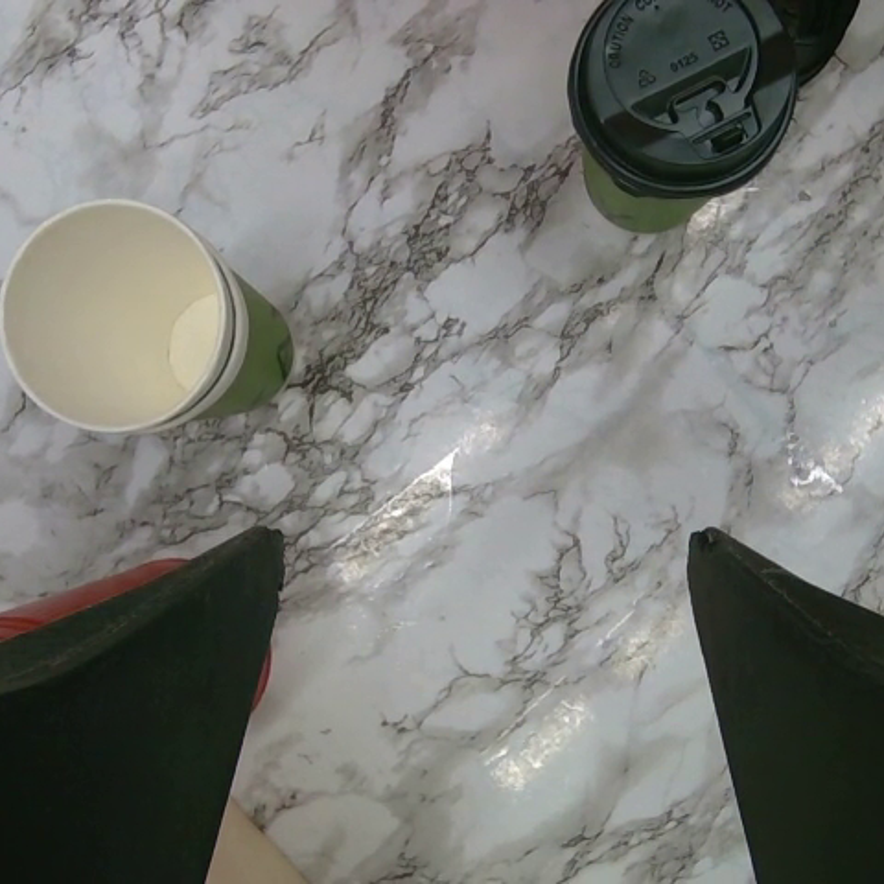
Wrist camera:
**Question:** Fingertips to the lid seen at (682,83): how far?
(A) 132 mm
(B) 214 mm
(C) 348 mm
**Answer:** (B) 214 mm

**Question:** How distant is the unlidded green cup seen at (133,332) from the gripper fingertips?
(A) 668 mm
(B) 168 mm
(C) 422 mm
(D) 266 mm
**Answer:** (D) 266 mm

